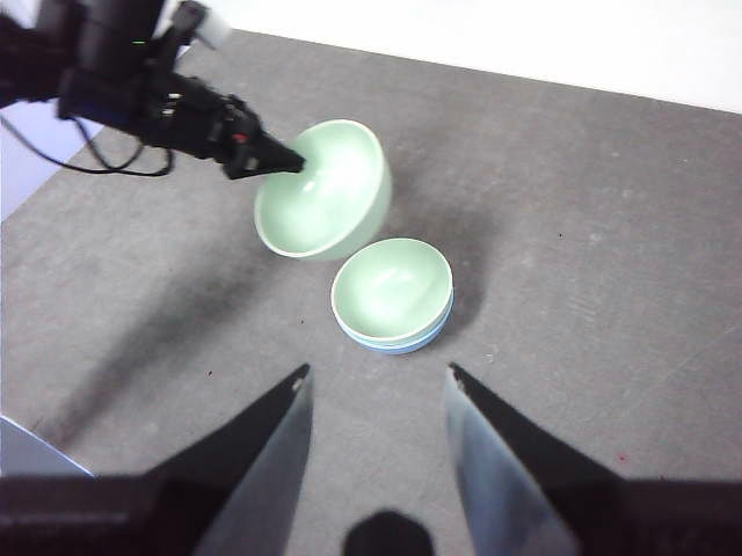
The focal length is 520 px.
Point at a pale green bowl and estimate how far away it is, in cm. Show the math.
Position in the image: (318, 213)
Edge pixels: (284, 254), (374, 135)
Apparent size = sqrt((374 - 284)**2 + (254 - 135)**2) = 149 px
Real size ~ 14.9 cm
Depth = focal length * real size / apparent size = 520 * 14.9 / 149 = 52.0 cm
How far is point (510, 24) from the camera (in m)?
0.771
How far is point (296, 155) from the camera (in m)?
0.534
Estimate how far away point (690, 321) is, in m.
0.558
